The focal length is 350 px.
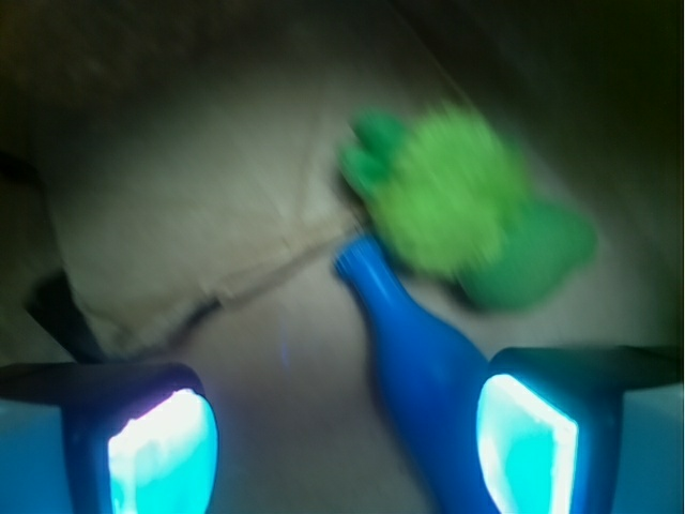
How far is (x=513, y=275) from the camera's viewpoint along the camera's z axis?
0.09 m

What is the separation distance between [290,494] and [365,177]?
0.11 metres

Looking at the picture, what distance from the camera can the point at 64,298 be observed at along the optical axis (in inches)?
5.07

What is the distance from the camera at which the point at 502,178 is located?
8.9 centimetres

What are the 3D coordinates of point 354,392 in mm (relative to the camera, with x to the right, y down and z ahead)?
(10, 44, 119)

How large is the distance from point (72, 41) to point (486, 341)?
20.5 cm

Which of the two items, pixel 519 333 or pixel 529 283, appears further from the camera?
pixel 519 333

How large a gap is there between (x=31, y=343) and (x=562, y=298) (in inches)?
7.65

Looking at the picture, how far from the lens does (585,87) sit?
106mm

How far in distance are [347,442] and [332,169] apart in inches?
3.70

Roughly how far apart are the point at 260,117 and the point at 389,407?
0.11m

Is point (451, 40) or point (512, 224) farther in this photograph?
point (451, 40)

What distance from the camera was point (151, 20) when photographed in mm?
136

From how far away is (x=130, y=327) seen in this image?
12.3cm

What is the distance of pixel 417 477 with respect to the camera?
11.5 cm

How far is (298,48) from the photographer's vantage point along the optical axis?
0.425ft

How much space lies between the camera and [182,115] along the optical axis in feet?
0.43

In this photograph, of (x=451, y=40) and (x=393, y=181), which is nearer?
(x=393, y=181)

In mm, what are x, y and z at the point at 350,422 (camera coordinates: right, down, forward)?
(8, 54, 118)

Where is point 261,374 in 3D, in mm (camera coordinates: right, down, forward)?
(-22, 39, 122)

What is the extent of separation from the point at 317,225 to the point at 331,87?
52mm
